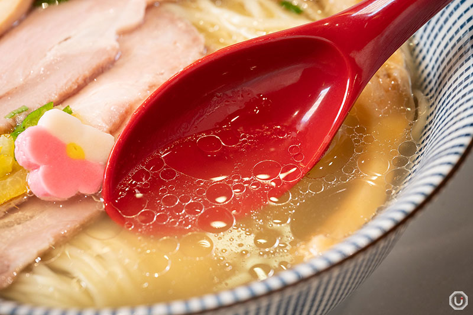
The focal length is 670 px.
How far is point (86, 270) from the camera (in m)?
0.187
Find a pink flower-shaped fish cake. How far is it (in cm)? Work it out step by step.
Location: (63, 156)
Edges: (15, 147), (104, 163)
Size in pixels = sqrt((104 - 15)^2 + (163 - 147)^2) = 90 px
Physical size: about 2.6 cm
Distance from the camera = focal length * physical size / size in pixels = 670 * 2.6 / 90 = 19.4 cm
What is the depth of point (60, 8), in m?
0.256
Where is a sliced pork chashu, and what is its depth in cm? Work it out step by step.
Location: (138, 69)
Edges: (83, 120), (188, 23)
Size in pixels = sqrt((188 - 83)^2 + (120 - 23)^2) = 143 px
Physical size: about 4.9 cm
Distance from the camera = focal length * physical size / size in pixels = 670 * 4.9 / 143 = 23.0 cm
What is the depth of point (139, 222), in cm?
19.0
